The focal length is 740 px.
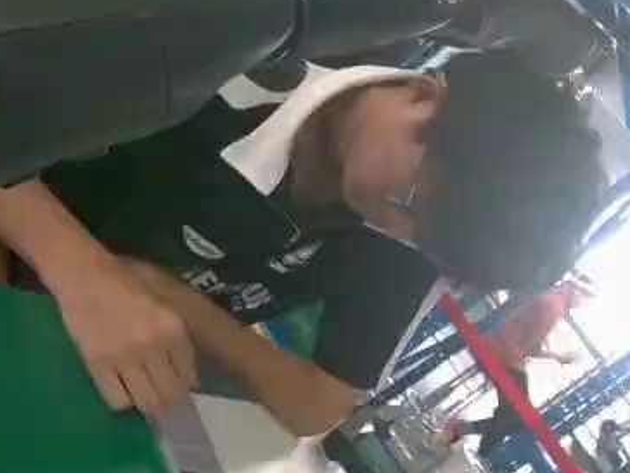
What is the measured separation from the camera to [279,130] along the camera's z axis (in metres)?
0.75

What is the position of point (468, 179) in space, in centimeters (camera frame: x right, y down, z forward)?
(12.8, -4.7, 60.5)

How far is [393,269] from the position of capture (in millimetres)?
870

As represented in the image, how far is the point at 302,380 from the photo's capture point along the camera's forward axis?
89.3 cm

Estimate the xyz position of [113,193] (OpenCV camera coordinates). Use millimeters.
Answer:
(-194, -42, 763)

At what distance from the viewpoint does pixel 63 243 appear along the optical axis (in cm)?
66.2

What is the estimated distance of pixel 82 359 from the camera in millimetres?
637

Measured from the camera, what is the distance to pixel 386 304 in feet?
2.89

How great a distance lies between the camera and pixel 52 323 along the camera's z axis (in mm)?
647

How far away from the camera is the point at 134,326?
62.6 cm

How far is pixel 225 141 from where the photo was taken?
0.74 metres
